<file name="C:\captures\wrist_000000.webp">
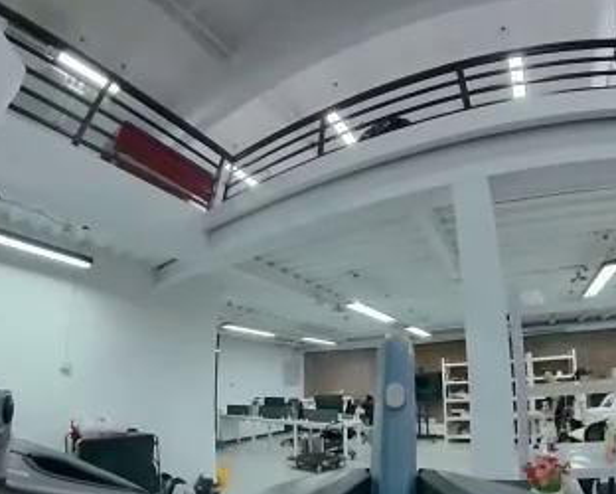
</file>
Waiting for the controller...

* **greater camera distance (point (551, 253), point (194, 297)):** point (194, 297)
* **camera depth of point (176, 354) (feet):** 12.0
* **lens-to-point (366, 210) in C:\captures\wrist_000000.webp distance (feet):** 6.3
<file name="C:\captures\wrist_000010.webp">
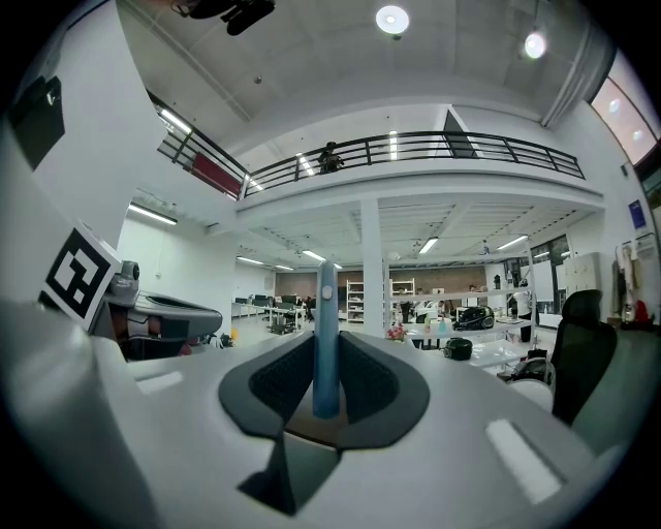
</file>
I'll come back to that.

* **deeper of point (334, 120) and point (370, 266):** point (334, 120)
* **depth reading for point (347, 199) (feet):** 6.0
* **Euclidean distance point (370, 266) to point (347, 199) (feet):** 2.8
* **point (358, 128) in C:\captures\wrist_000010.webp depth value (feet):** 12.6
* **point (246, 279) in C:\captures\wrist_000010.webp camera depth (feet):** 18.4
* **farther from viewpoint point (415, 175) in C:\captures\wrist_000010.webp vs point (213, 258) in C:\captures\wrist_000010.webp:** point (213, 258) in C:\captures\wrist_000010.webp
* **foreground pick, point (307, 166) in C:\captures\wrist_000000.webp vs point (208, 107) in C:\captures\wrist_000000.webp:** point (307, 166) in C:\captures\wrist_000000.webp
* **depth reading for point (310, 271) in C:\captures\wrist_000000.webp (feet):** 12.0
